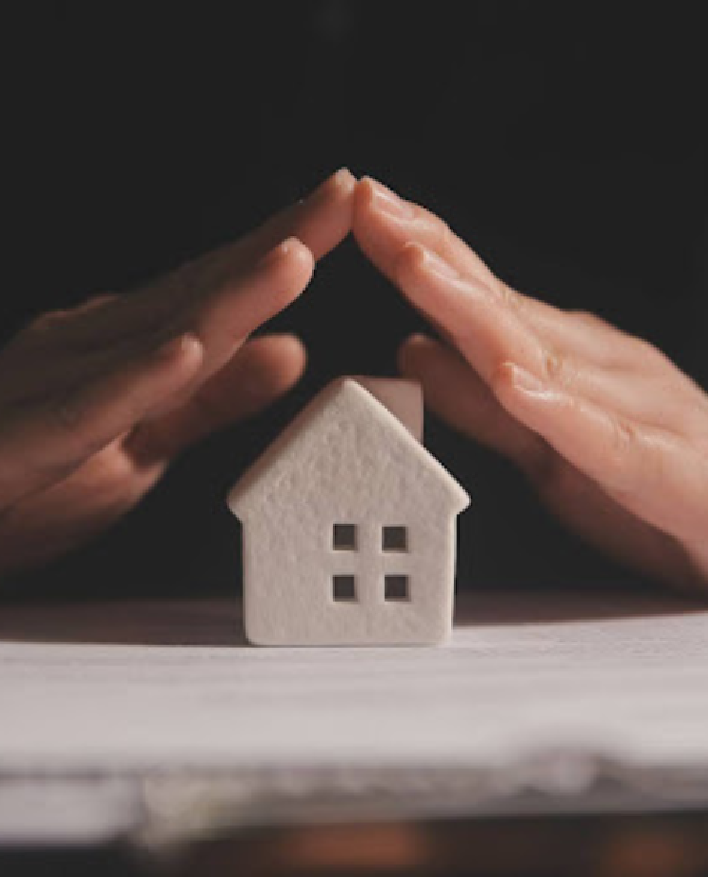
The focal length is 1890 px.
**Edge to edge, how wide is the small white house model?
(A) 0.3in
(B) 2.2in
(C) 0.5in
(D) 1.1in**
(B) 2.2in

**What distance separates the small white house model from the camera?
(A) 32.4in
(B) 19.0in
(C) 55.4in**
(B) 19.0in

